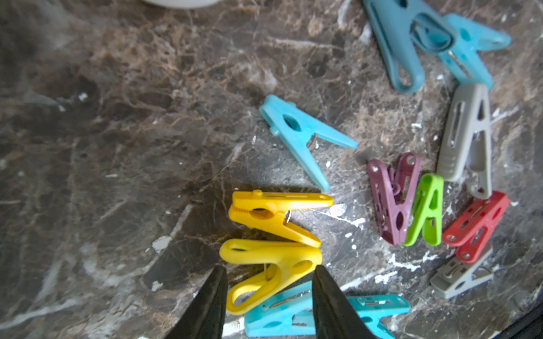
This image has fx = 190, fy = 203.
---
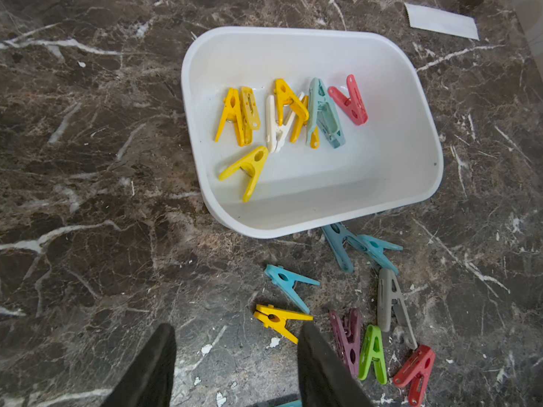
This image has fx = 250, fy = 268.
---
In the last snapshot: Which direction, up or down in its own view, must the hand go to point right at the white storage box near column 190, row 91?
Up.
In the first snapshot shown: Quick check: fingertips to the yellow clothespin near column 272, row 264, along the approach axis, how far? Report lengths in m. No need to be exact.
0.01 m.
